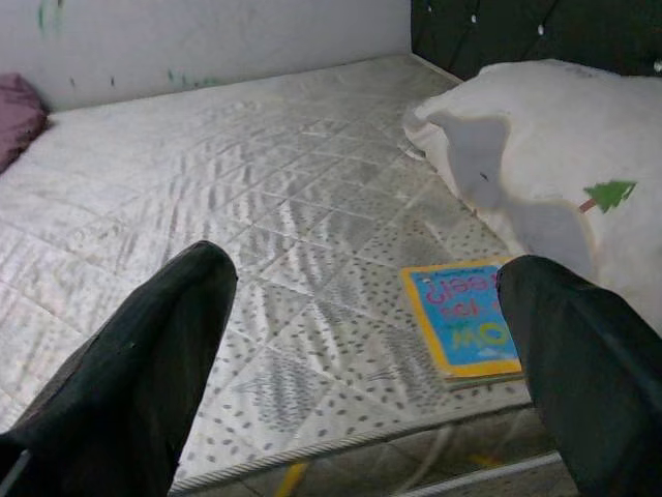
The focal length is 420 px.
point x=304, y=418 camera distance (centimetres) ... 42.1
real distance point x=331, y=396 to point x=477, y=386 (centimetres) ... 15.0
nearer to lens (point x=579, y=470 / point x=49, y=207) ... point x=579, y=470
point x=519, y=466 distance from viewpoint (centimetres) ... 42.9
point x=394, y=355 distance to camera (centimetres) ... 47.1
